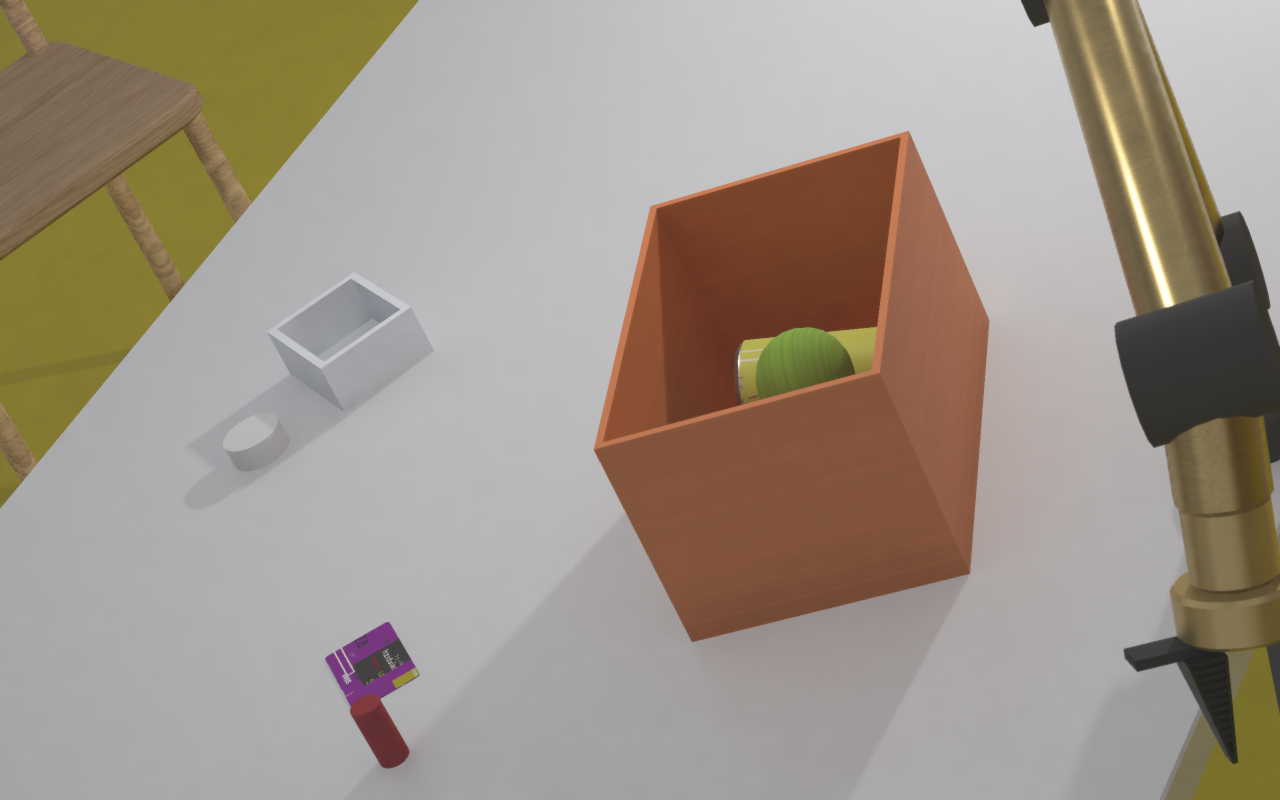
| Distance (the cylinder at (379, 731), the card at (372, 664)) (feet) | 0.4 |
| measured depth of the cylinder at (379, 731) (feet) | 7.5 |
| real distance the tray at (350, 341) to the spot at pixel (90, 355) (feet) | 5.8 |
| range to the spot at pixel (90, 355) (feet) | 14.8 |
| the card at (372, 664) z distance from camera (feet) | 8.0 |
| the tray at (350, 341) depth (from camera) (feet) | 9.3 |
